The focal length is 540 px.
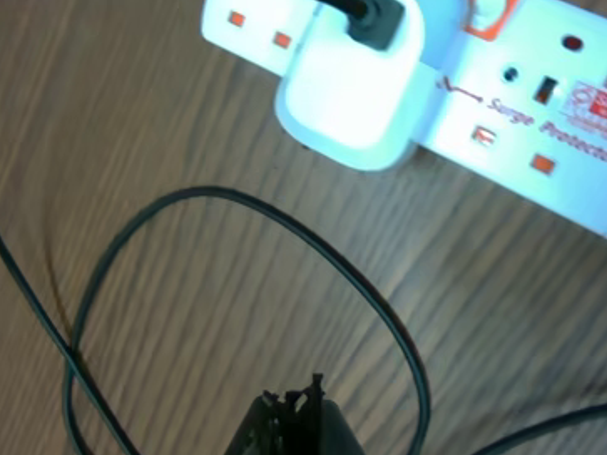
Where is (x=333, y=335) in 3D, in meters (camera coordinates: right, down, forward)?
(0.014, 0.049, 0.250)

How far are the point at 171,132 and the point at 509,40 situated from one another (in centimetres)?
15.9

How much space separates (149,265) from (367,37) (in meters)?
0.176

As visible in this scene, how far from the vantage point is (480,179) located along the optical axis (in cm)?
22.0

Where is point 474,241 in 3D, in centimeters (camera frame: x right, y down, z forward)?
(7.1, 0.6, 22.4)

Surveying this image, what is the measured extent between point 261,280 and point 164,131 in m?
0.087

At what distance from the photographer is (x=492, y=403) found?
0.751 feet

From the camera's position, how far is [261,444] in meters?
0.074

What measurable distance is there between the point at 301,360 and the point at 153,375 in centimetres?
8.6

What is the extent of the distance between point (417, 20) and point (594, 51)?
65mm

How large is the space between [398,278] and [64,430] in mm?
219

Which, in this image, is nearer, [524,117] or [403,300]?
[524,117]

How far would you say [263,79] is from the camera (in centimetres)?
24.6

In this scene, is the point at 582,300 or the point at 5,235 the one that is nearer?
the point at 582,300

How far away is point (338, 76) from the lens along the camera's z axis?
176 millimetres

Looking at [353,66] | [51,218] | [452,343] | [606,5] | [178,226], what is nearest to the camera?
[353,66]

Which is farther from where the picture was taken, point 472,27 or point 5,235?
point 5,235

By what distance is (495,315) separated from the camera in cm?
22.4

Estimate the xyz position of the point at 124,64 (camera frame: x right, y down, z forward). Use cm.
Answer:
(-8.9, -8.2, 27.1)

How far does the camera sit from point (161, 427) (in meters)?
0.289

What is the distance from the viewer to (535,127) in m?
0.187

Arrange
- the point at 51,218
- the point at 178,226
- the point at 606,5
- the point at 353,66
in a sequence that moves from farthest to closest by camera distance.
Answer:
the point at 51,218, the point at 178,226, the point at 606,5, the point at 353,66

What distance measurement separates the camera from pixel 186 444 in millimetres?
285
